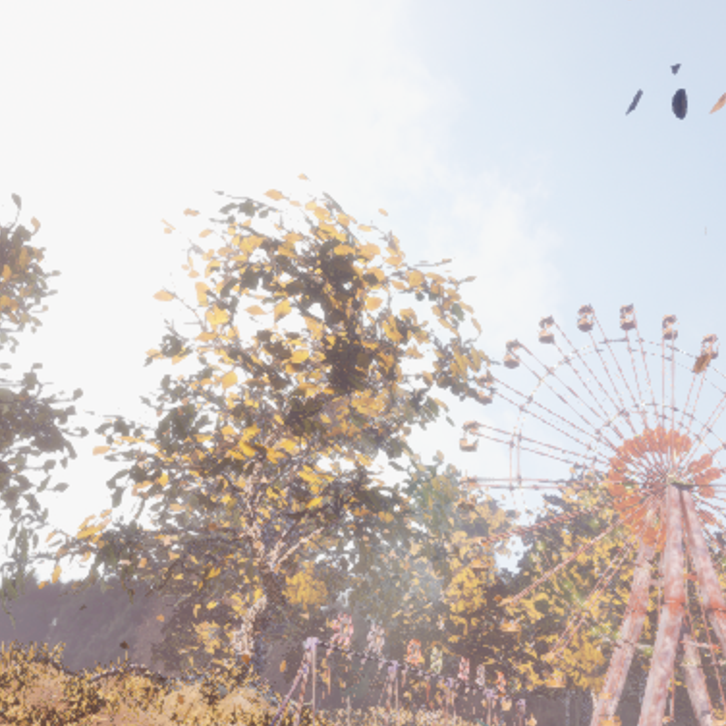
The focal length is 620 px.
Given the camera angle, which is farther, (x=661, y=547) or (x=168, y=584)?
(x=168, y=584)

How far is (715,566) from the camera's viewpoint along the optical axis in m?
55.1

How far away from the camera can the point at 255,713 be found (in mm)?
30991

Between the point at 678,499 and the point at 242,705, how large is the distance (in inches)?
1697

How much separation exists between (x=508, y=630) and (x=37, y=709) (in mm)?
33503

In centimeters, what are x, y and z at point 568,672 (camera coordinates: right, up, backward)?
(1947, -2948, -5417)

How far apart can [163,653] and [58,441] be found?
29209 mm

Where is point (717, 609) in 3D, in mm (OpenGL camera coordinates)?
(30792, -21563, -48329)

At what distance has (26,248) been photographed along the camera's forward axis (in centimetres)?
4703

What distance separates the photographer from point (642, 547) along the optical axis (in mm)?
56152

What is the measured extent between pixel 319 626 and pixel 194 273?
171 feet

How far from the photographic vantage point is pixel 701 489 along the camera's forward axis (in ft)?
192

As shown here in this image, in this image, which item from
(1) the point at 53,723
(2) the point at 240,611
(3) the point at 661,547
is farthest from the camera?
(2) the point at 240,611

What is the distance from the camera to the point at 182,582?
68794 mm

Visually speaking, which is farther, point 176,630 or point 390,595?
point 176,630

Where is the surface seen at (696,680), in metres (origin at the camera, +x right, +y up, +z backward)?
(30.77, -29.56, -51.25)

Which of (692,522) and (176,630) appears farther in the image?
(176,630)

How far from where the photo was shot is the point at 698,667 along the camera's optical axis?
1972 inches

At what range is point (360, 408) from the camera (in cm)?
3717

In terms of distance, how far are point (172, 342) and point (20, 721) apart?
737 inches

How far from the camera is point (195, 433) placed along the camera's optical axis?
26.6 meters

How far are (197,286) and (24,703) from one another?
21108 mm

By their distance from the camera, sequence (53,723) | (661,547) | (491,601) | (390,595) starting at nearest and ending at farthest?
(53,723) → (390,595) → (661,547) → (491,601)
